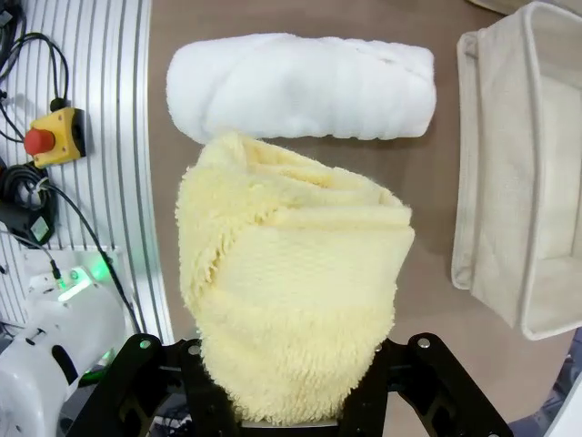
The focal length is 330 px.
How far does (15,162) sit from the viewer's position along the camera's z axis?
1.439ft

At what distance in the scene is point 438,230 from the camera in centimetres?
32.1

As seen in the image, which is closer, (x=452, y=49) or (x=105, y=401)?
(x=105, y=401)

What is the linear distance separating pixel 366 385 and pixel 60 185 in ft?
1.844

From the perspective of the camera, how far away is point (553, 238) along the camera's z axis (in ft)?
1.063

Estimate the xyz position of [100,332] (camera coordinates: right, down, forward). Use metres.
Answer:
(-0.307, 0.173, 0.446)

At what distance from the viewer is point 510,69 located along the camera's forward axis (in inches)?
7.75

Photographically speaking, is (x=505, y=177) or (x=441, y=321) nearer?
(x=505, y=177)

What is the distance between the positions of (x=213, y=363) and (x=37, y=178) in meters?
0.540

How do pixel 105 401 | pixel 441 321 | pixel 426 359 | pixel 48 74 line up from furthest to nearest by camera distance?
pixel 48 74 → pixel 441 321 → pixel 426 359 → pixel 105 401

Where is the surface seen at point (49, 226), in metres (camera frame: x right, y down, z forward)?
(-0.411, 0.002, 0.451)

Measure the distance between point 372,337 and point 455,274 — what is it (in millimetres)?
273

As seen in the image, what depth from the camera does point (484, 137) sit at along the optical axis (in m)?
0.254

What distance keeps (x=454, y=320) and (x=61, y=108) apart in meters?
0.639

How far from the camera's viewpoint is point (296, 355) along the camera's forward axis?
0.291 ft

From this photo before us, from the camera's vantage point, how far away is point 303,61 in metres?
0.212

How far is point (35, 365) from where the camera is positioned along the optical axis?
11.68 inches
